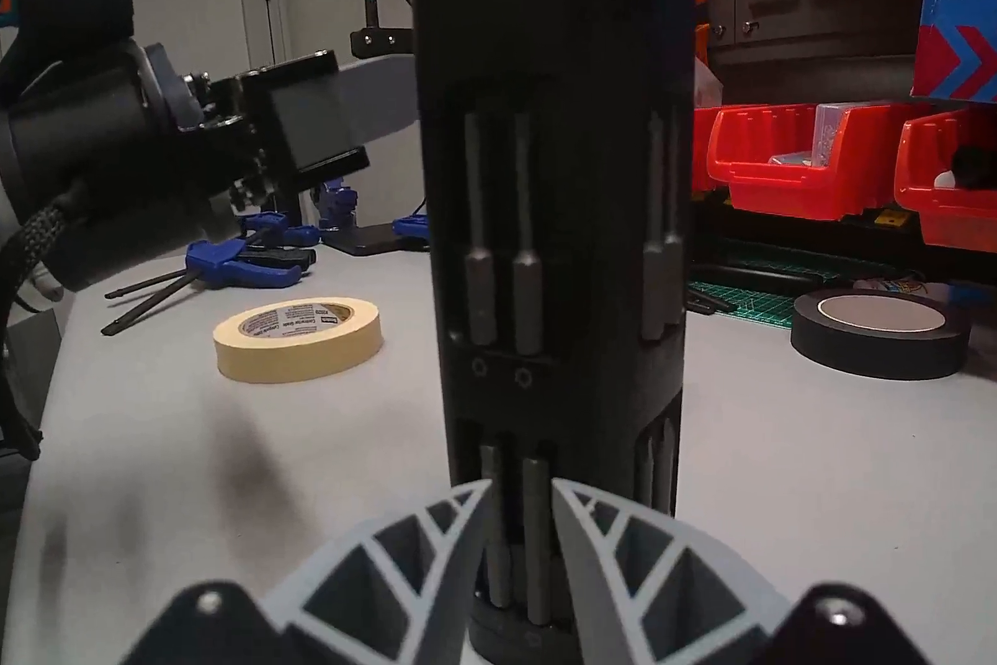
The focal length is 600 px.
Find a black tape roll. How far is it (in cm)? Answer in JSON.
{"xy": [894, 336], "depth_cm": 33.9}
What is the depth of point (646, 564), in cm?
9.7
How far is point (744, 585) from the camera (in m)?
0.081
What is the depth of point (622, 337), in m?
0.127
